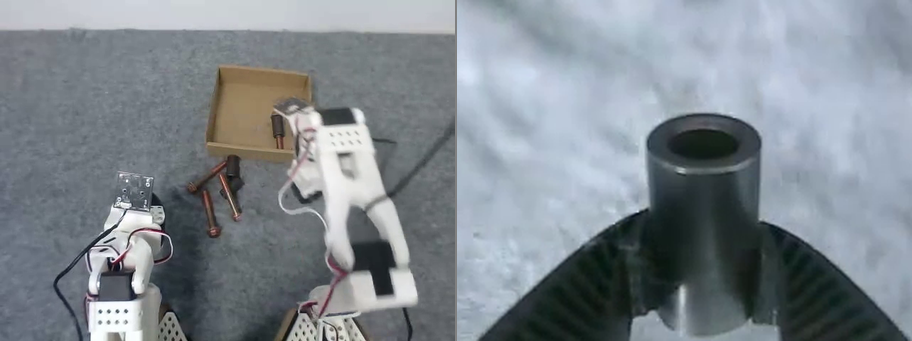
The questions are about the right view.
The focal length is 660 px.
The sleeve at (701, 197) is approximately 2.3 centimeters in width.
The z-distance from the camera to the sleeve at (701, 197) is 10.5 centimeters.
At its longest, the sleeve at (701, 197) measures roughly 3.9 centimeters.
